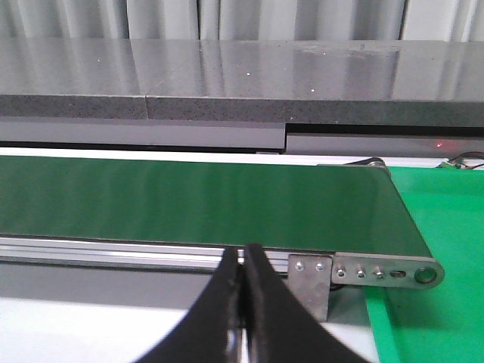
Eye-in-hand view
the metal bracket at <308, 271> L-R distance from jaws (cm; positive means right) = +5
remaining end effector advance to the metal bracket at <308, 271> (cm) = 15
